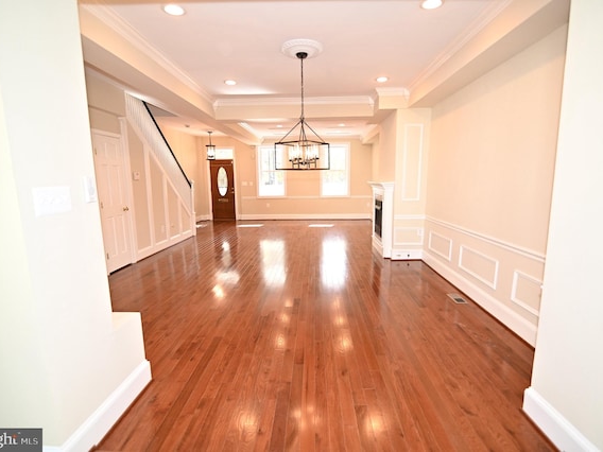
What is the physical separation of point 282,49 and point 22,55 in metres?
2.49

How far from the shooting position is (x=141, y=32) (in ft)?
9.58

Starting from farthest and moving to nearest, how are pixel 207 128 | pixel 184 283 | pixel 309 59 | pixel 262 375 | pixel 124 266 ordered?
pixel 207 128 → pixel 124 266 → pixel 184 283 → pixel 309 59 → pixel 262 375

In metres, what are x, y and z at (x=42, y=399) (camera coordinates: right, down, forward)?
(-1.18, 0.80, 1.41)

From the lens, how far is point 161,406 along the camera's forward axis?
1910mm

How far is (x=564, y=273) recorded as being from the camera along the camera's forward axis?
1516 mm

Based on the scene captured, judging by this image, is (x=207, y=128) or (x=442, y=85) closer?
(x=442, y=85)

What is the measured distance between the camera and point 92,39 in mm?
2480

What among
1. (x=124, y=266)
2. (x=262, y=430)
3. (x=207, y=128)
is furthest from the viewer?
(x=207, y=128)

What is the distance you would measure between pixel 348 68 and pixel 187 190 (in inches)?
195

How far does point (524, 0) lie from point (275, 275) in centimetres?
388

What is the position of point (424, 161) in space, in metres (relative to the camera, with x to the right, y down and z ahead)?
(2.02, -1.06, 4.91)

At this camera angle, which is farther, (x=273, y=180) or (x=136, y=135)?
(x=273, y=180)

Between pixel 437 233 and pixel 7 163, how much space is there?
15.2 ft

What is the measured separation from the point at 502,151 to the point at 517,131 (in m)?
0.25

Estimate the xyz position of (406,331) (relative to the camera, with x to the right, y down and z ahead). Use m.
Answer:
(0.97, 0.98, 2.77)

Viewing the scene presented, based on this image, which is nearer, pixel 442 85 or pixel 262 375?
pixel 262 375

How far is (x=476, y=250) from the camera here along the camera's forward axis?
11.1ft

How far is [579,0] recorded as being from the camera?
1419mm

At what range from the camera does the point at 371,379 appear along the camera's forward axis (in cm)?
212

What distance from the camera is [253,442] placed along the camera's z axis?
163 cm

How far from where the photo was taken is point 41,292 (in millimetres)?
1355

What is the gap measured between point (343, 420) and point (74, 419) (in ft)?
4.58
